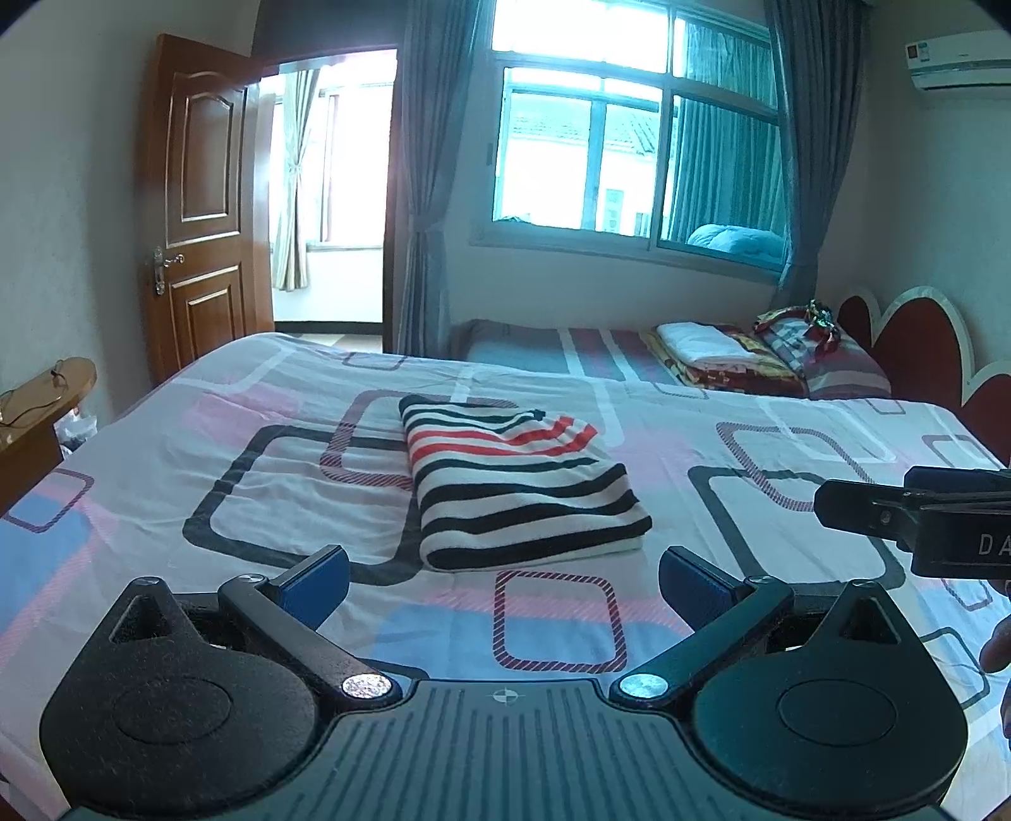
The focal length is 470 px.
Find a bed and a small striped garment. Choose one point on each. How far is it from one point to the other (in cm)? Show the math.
Bed: pixel (189, 455), depth ≈ 49.4 cm
Small striped garment: pixel (515, 483), depth ≈ 47.8 cm
Gap in the image plane ≈ 40.7 cm
Depth gap = 49.4 − 47.8 = 1.6 cm
Distance = √(gap in the image plane² + depth gap²) = √(40.7² + 1.6²) = 40.7 cm
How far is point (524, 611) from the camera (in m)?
0.396
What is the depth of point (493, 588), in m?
0.417
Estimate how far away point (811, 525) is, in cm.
51.5
